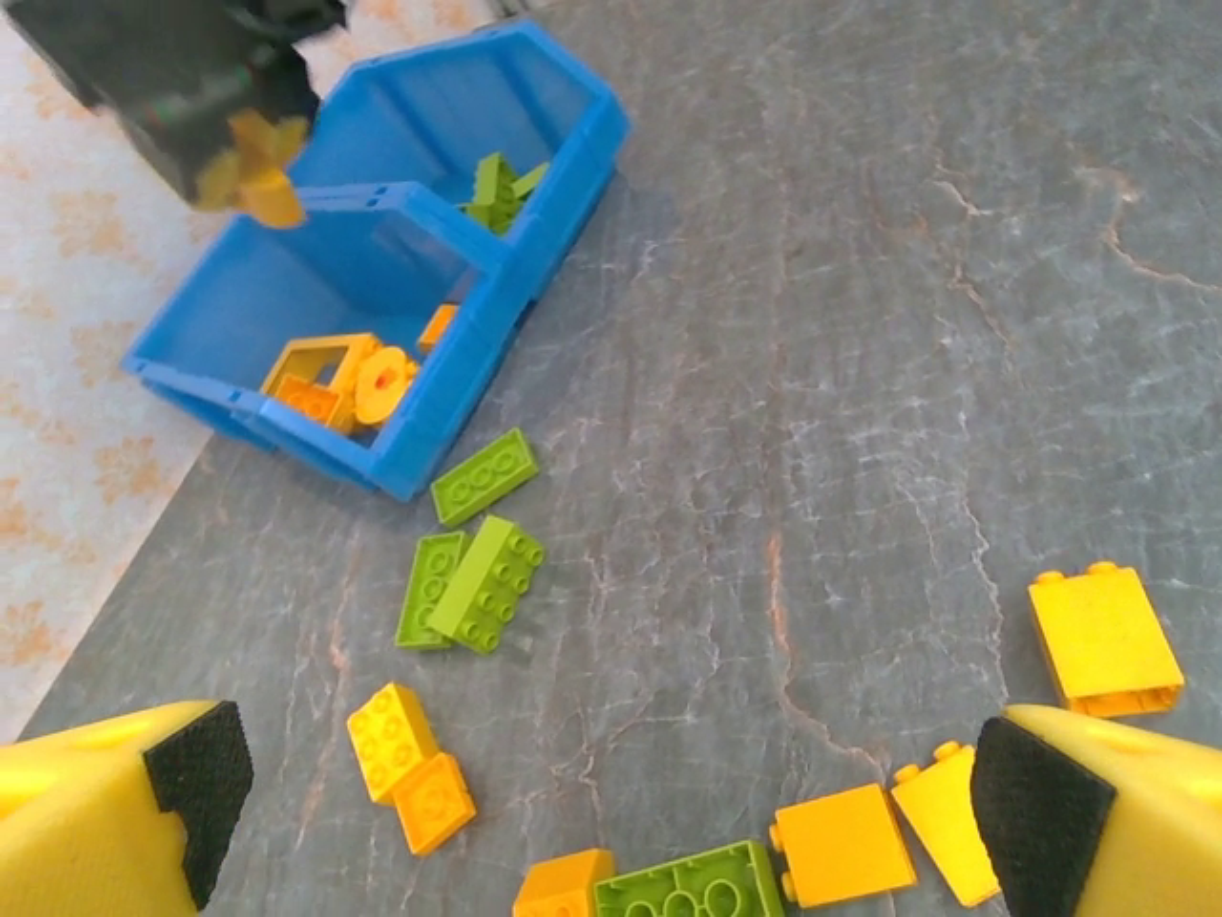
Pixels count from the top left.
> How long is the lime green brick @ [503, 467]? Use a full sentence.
Measured along its longest side, the lime green brick @ [503, 467] is about 6.6 cm.
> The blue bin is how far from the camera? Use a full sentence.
From the viewpoint of this photo, the blue bin is 48.9 cm away.
